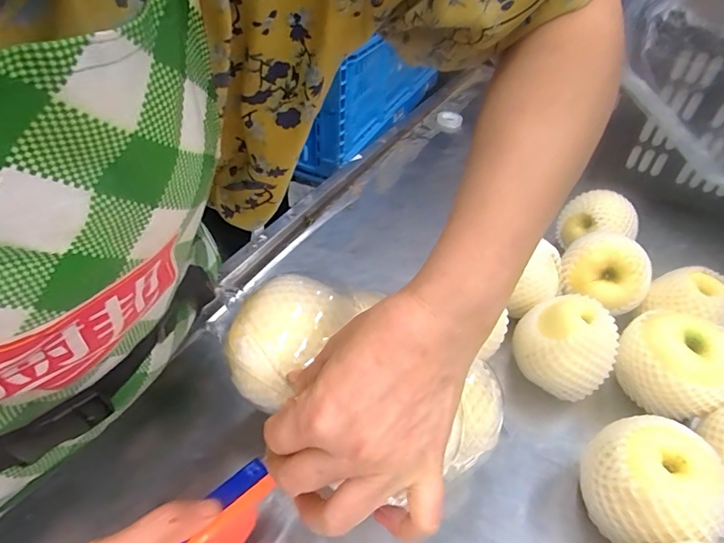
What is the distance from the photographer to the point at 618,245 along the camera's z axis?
1.486 ft

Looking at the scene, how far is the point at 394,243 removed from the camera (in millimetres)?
600

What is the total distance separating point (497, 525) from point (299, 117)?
338 mm

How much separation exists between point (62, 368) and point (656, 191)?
86.7 cm

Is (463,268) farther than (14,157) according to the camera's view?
Yes

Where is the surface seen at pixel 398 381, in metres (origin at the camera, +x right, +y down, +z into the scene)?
(0.018, 0.051, 0.195)

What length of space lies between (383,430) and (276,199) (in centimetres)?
19.5

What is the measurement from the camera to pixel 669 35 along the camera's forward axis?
1.857 feet

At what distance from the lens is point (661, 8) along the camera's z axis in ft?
2.11

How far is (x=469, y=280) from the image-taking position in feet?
0.65

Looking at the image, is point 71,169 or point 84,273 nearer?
point 71,169

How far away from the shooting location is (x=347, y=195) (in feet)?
2.23

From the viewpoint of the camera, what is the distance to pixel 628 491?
0.932 feet

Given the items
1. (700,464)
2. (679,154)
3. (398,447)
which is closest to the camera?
(398,447)

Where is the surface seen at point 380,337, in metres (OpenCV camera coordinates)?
(0.010, 0.031, 0.200)

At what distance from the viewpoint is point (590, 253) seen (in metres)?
0.46

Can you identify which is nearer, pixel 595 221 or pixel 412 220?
pixel 595 221

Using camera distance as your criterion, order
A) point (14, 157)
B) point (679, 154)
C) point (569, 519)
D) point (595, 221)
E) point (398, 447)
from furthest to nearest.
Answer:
point (679, 154), point (595, 221), point (569, 519), point (398, 447), point (14, 157)

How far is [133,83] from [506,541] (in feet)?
1.23

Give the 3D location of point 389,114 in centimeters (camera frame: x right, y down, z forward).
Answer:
(6.2, -32.7, 88.6)

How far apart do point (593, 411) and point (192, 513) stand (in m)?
0.36

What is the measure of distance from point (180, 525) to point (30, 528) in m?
0.17

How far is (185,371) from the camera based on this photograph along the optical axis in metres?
0.46
